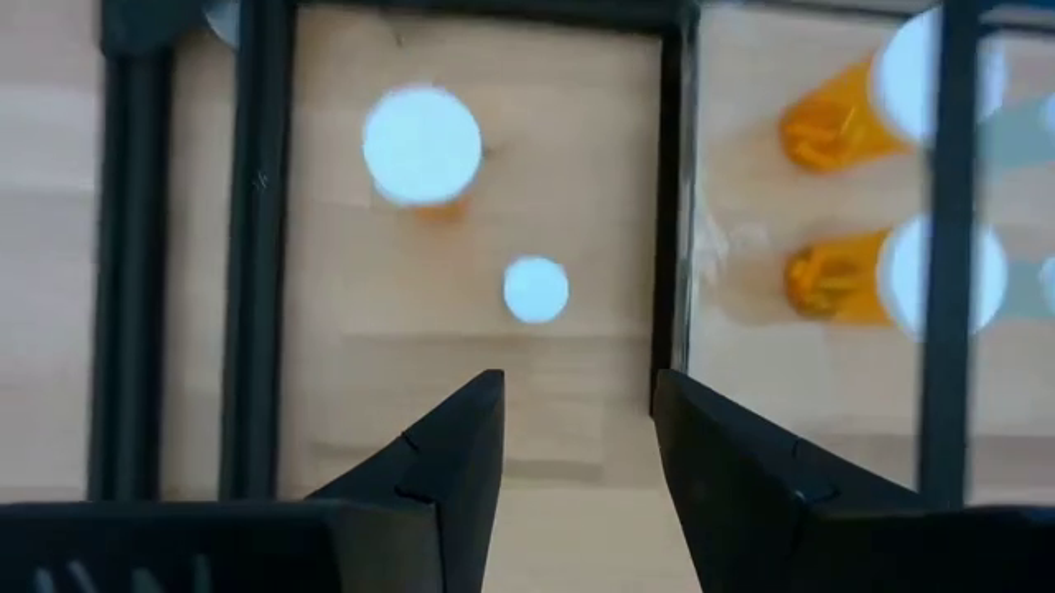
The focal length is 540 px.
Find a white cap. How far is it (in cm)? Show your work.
Position in the image: (422, 142)
Opposite edges: (363, 145), (482, 145)
Size in pixels = 482 - 363 = 119 px
Real size ≈ 4.5 cm
Distance = focal length × real size / size in pixels = 540 × 4.5 / 119 = 20.4 cm
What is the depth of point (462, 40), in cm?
27.2
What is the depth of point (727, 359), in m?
0.244
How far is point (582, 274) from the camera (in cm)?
28.1
